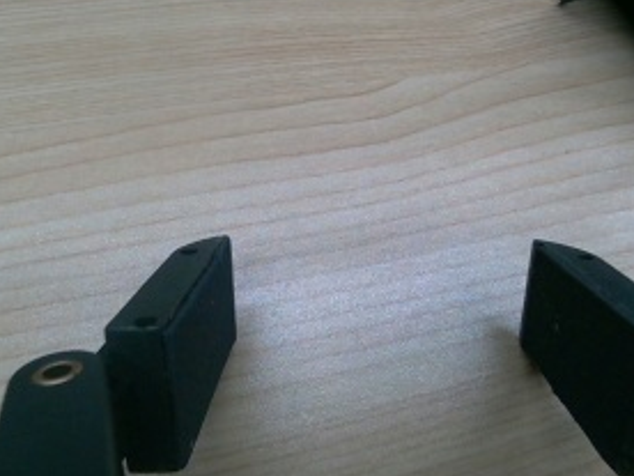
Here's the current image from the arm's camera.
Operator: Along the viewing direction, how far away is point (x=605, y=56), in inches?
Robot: Somewhere near 6.1 inches.
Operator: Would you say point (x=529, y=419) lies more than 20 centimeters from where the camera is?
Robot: No
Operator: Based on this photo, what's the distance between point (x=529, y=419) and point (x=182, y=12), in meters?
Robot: 0.155 meters or so.
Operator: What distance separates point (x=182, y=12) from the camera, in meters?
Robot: Maybe 0.164 meters.
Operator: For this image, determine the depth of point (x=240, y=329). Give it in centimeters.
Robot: Looks like 10.9 centimeters.
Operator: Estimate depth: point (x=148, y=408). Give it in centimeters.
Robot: Maybe 6.6 centimeters.
